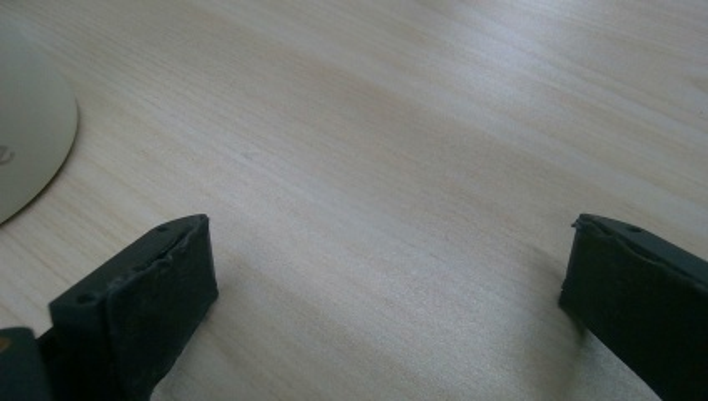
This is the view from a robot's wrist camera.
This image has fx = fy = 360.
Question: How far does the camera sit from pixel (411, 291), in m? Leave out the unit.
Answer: 0.100

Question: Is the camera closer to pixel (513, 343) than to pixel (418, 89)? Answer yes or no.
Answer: Yes.

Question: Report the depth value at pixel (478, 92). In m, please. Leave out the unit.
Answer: 0.132

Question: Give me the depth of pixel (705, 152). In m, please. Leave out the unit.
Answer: 0.121

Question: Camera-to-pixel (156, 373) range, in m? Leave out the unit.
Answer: 0.065

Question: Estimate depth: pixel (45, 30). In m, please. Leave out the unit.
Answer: 0.147

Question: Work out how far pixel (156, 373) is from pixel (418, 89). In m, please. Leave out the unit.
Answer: 0.115

